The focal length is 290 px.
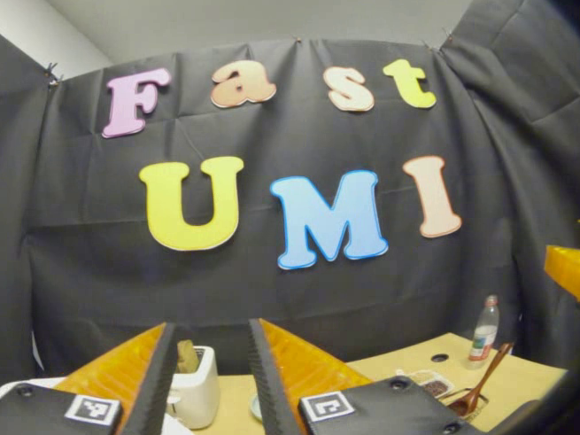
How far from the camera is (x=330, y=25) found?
6.848ft

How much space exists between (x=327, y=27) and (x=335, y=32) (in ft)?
0.349

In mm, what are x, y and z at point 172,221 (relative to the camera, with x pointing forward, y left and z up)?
(809, 357, -15)

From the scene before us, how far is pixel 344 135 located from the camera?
35.22 inches

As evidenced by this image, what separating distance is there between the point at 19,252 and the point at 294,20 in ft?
9.379

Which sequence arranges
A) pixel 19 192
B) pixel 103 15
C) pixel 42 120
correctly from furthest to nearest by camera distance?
pixel 103 15, pixel 42 120, pixel 19 192

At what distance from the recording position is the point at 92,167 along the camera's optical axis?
2.779ft

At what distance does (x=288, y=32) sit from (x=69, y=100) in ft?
7.187

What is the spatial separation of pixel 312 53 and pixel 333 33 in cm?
177.7

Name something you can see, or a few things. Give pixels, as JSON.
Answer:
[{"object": "chopstick holder", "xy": [467, 407]}]

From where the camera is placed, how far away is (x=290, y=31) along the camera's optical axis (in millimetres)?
2190

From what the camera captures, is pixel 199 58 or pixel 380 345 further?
pixel 199 58

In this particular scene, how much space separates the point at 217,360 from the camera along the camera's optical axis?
0.748 m

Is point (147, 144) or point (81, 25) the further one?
point (81, 25)

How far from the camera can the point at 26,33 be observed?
0.957 m

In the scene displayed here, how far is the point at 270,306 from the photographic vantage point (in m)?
0.786

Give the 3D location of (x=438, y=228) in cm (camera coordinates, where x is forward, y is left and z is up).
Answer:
(83.8, -49.7, -4.6)

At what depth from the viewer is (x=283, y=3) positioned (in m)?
1.834
